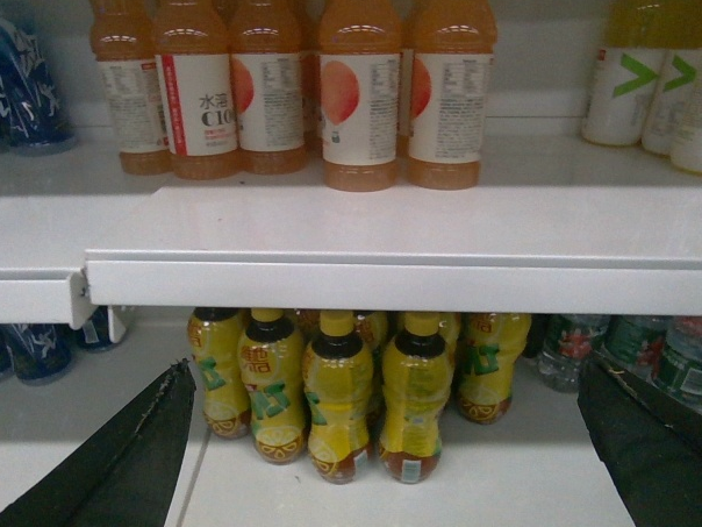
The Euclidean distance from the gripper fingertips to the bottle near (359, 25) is 318 mm.
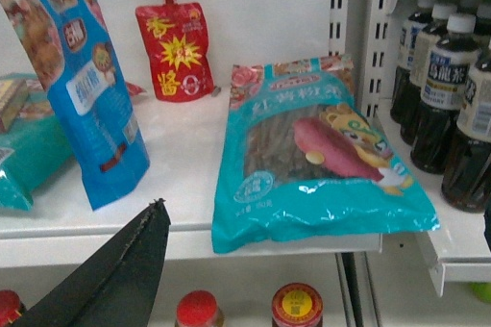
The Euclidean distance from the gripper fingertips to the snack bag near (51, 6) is 342 mm.
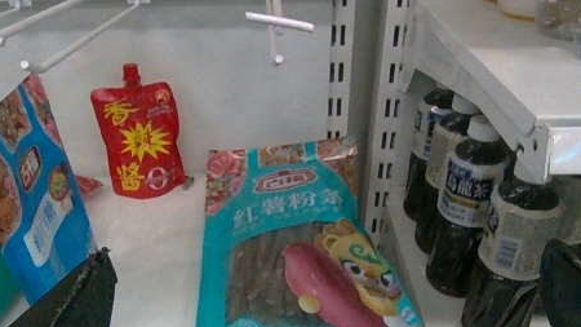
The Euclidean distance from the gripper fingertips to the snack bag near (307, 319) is 353 mm.
